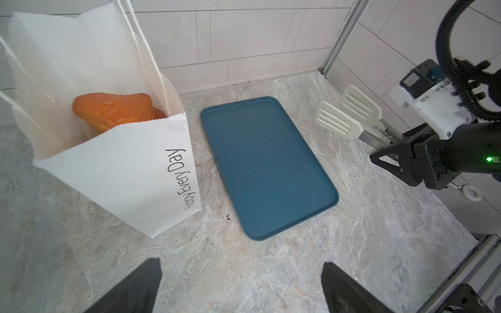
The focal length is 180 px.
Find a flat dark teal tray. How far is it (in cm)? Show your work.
Pixel: (265, 167)
Edges: (238, 101), (297, 224)
Apparent size = sqrt((297 - 238)^2 + (224 - 101)^2) = 136 px
Physical size: about 38.4 cm
Distance = focal length * physical size / apparent size = 180 * 38.4 / 136 = 50.8 cm
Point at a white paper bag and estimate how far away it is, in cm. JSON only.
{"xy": [130, 167], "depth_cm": 17.8}
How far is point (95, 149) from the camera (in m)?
0.142
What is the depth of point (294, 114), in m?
0.594
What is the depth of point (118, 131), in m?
0.142
